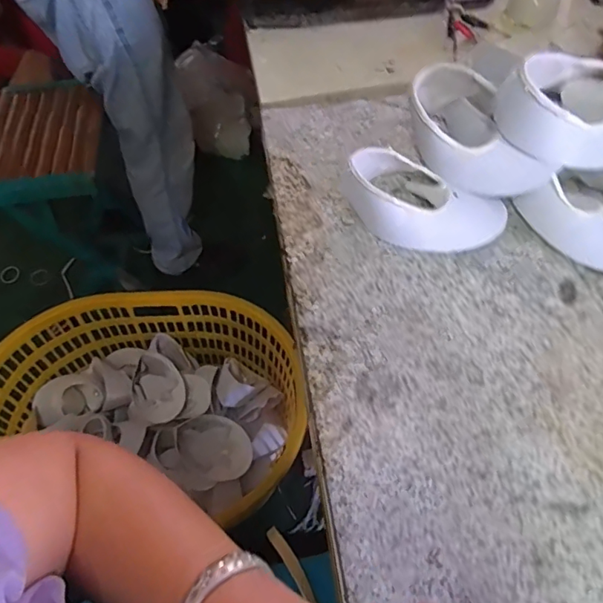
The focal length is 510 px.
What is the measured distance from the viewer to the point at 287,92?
68.5cm

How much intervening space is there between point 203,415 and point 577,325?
0.759 m

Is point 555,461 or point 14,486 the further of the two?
point 555,461

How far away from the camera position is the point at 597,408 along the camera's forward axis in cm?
39.7

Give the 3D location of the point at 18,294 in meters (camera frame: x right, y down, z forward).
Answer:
(-0.824, -0.021, 1.497)

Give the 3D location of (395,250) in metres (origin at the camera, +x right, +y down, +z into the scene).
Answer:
(0.090, -0.049, 0.496)

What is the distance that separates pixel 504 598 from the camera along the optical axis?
323mm

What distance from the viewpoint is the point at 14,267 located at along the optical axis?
1536 millimetres

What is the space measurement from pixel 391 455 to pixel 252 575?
0.149 meters

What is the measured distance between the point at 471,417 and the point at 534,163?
25.4 cm

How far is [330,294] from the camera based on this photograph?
1.537ft

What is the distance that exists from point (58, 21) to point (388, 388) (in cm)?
88.6

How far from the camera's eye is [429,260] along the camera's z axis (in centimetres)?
49.0

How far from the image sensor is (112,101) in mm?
1011

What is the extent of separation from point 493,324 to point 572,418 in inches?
3.80

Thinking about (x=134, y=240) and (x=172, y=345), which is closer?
(x=172, y=345)

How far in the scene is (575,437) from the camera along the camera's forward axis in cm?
38.5

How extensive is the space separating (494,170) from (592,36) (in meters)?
0.388

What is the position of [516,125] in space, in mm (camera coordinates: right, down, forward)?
(199, -163, 476)

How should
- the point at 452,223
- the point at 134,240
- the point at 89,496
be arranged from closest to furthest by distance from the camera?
the point at 89,496 → the point at 452,223 → the point at 134,240

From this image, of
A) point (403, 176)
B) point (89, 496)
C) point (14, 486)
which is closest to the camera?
point (14, 486)

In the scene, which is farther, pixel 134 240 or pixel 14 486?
pixel 134 240

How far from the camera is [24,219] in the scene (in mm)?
1095
